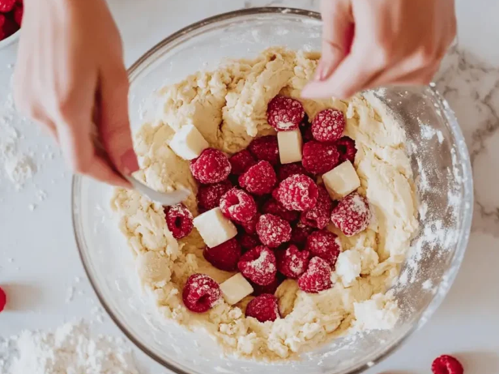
Please work out how wide the cookie dough at (230, 134) is. Measure in inches. Round it. Best guess: 7in.
What's the as-the-crow-flies distance from the white chocolate cube at (214, 228) to the raspberry at (296, 193)? Measure in inches. Round it. Approximately 2in.
how far away is the raspberry at (296, 193) from the camera in this shot
Measure in inches. Round it. 22in or so.
Is the raspberry at (296, 193)'s width under 0.4in? Reply YES or NO. NO
